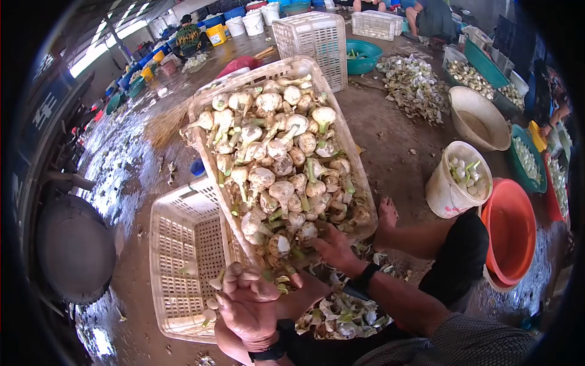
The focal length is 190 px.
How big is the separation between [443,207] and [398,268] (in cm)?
32.3

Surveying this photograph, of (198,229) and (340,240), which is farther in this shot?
(198,229)

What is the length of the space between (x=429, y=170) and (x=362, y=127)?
422 mm

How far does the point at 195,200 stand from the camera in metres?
0.67

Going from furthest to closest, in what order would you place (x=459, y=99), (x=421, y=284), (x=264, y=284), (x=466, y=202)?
1. (x=459, y=99)
2. (x=466, y=202)
3. (x=421, y=284)
4. (x=264, y=284)

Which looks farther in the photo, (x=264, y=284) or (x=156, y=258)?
(x=156, y=258)

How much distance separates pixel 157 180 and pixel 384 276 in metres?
1.43

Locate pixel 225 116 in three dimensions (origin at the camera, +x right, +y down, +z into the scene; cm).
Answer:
(-17.1, -17.0, 39.3)

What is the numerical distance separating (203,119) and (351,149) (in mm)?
377

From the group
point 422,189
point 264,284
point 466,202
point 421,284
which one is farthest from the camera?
point 422,189

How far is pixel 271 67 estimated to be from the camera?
15.83 inches

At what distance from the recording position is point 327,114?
16.04 inches

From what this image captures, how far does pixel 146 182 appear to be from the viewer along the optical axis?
43.37 inches

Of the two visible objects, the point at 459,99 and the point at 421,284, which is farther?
the point at 459,99

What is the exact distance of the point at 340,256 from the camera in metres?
0.37

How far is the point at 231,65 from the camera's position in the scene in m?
1.03

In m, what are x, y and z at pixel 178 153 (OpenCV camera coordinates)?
(-0.883, -0.263, 1.156)

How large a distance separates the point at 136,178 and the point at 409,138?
6.649 feet

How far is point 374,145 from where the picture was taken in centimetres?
87.7

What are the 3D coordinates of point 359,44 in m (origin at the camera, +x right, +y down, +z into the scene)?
(0.541, -1.278, 1.221)

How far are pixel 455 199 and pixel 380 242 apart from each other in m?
0.35

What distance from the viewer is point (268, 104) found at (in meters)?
0.39

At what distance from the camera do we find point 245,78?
39.6cm
